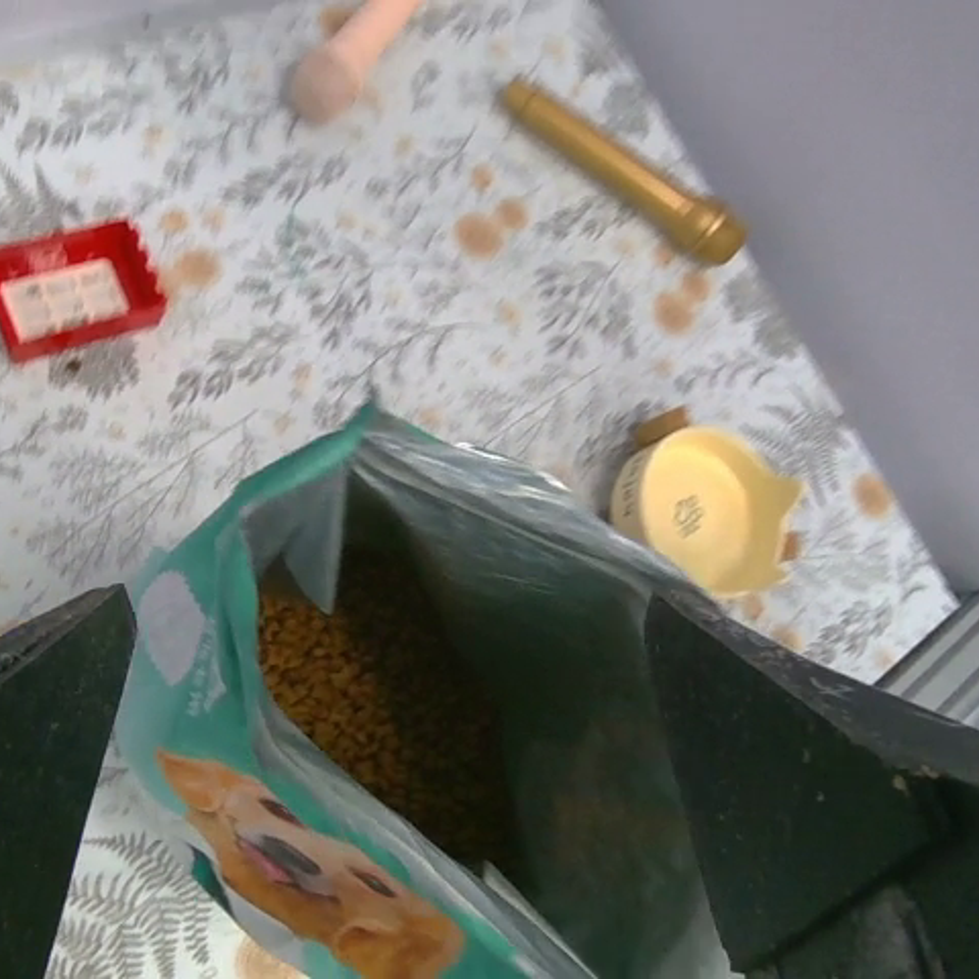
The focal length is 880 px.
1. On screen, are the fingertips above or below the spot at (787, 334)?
In the picture, the fingertips are below the spot at (787, 334).
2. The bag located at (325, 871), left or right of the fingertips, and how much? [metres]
0.021 meters left or so.
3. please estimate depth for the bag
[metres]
It's roughly 0.281 meters from the lens.
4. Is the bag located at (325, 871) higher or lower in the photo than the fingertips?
The bag located at (325, 871) is lower in the photo.
